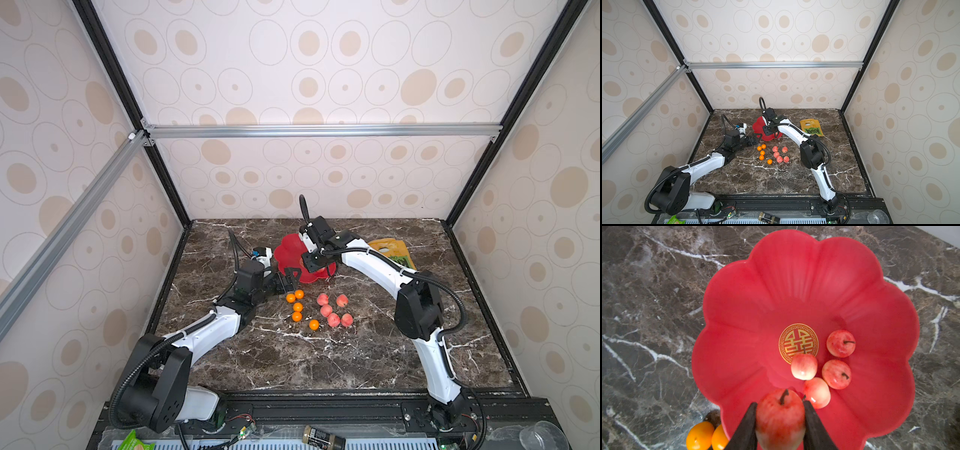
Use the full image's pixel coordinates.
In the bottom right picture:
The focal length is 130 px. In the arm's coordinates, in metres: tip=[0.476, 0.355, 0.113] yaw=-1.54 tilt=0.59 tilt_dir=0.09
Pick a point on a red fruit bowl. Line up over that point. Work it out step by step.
Red fruit bowl: at (737, 303)
Going straight down, the gripper lands at: (781, 409)
Offset right in the image: about -0.062 m
Offset up in the image: about 0.101 m
Image right, in the arm's axes = (cos(yaw), sin(yaw)) = (cos(-1.54), sin(-1.54)) = (0.031, -1.000)
Image up, in the arm's axes = (-sin(yaw), cos(yaw)) = (1.000, 0.031)
Move = offset right * image right + offset up * image up = -0.062 * (0.031, -1.000) + 0.101 * (1.000, 0.031) = (0.099, 0.065) m
New position = tip + move = (0.476, 0.355) + (0.099, 0.065) = (0.575, 0.420) m
Length of the move = sqrt(0.099^2 + 0.065^2) = 0.118 m
Lined up before the move (within 0.02 m)? 0.118 >= 0.02, so no
